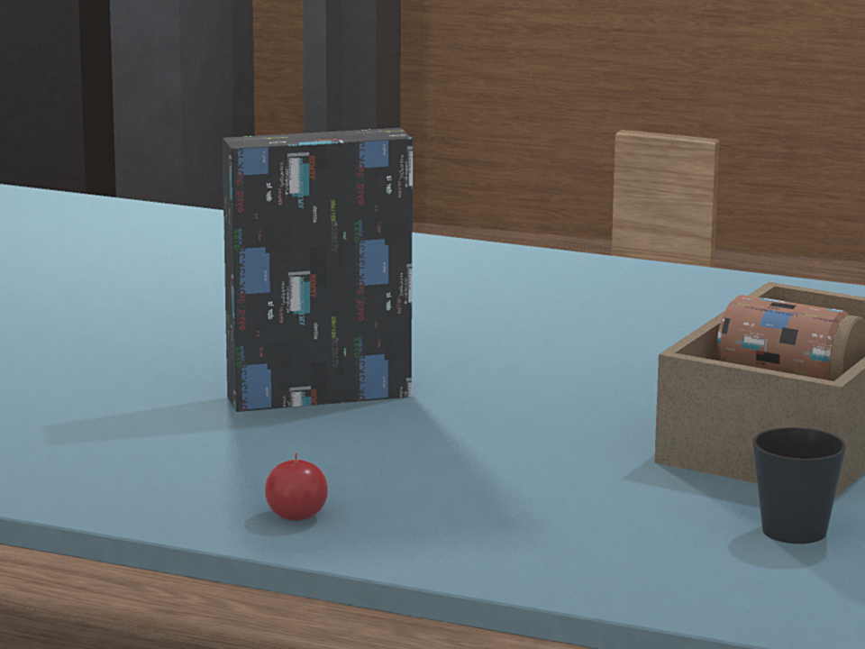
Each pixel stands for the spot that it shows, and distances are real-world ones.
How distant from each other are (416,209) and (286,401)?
3.10m

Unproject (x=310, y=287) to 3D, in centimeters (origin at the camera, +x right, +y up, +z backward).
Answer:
(-13.4, 4.0, -274.1)

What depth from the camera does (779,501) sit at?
94.69 inches

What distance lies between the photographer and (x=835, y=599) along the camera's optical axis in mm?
2295

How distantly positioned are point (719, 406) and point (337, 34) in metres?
1.53

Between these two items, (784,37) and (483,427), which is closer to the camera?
(483,427)

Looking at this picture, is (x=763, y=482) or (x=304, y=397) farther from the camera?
(x=304, y=397)

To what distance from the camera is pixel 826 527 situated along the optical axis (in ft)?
7.97

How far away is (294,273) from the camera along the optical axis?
2731 millimetres

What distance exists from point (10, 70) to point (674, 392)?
7.732 feet

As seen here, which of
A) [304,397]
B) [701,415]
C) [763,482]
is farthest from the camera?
[304,397]

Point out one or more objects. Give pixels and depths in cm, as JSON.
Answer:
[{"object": "cup", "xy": [796, 481], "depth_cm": 238.9}]

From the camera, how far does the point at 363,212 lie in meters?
2.73

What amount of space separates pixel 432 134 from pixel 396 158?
3.07 m

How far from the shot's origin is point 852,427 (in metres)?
2.55

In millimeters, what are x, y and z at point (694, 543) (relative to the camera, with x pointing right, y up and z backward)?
(253, -212, -2419)

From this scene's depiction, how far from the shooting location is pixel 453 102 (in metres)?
5.74

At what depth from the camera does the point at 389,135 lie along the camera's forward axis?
273.0 cm
